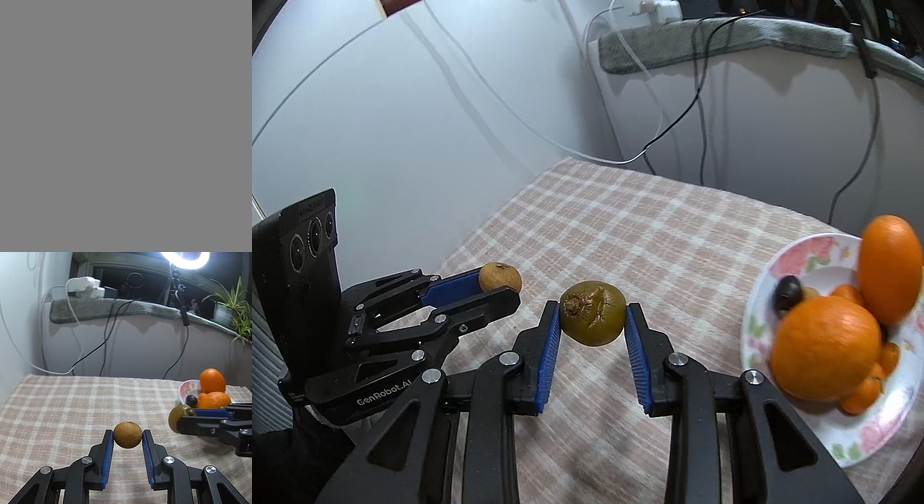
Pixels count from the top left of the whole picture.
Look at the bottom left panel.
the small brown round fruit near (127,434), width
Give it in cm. Roughly 2.4 cm.
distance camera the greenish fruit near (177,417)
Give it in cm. Roughly 13.8 cm.
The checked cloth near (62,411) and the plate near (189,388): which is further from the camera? The plate.
